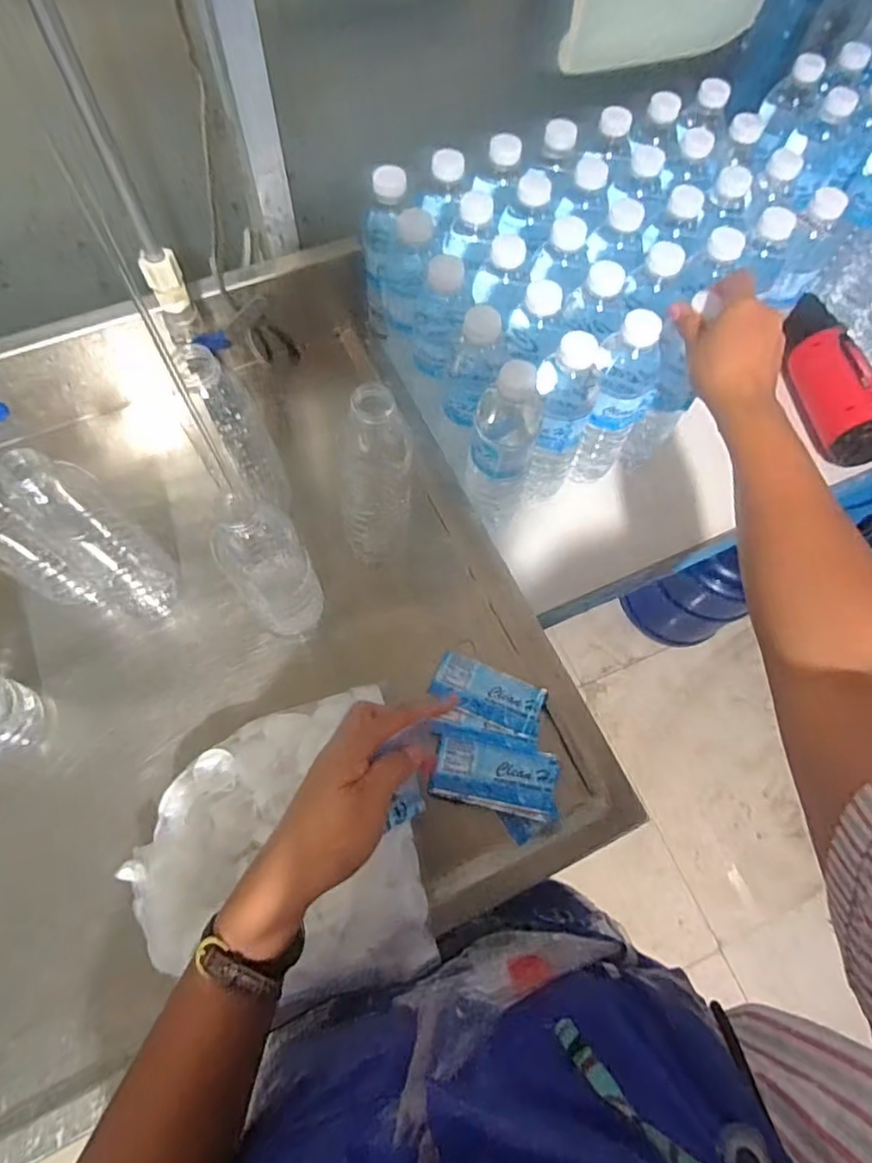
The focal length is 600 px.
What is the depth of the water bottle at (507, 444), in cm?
56.9
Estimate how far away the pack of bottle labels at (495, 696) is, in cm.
54.2
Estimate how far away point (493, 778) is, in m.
0.499
